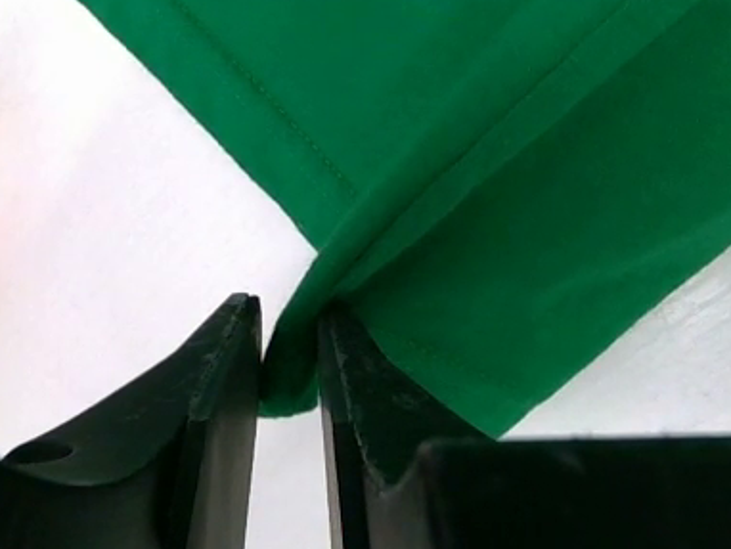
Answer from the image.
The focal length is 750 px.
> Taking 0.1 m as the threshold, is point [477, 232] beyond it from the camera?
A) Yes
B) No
A
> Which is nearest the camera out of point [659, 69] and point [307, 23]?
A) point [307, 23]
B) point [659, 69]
B
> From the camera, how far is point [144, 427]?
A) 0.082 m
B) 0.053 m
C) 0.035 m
A
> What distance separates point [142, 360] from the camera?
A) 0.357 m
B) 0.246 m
B
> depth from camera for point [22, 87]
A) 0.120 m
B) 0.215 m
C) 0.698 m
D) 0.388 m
B
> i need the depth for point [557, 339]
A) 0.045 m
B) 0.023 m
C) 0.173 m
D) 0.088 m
C
